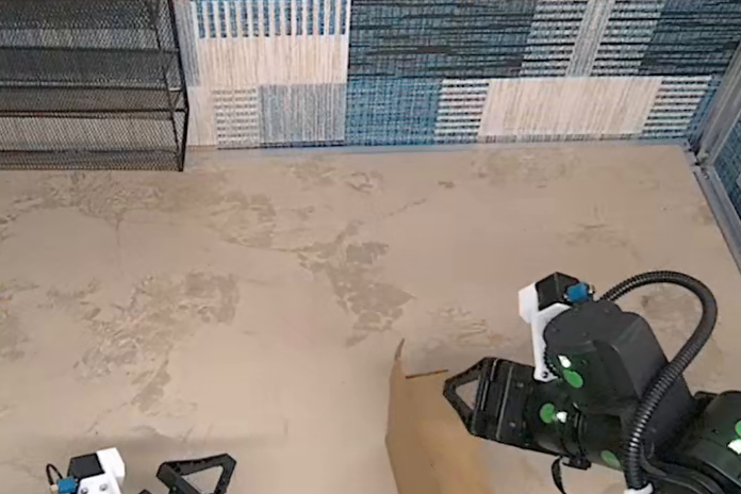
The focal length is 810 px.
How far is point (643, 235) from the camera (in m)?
1.14
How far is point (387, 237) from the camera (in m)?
1.13
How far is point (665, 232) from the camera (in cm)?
116.0
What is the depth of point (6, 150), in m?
1.24
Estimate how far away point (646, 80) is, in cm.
120.7
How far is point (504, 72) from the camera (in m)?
1.20
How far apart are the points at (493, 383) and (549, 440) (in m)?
0.06
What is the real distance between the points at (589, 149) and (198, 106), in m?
0.61
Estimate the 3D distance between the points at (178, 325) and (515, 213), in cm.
50.9
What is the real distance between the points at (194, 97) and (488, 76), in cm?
43.6
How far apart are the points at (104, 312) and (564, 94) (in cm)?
75.0
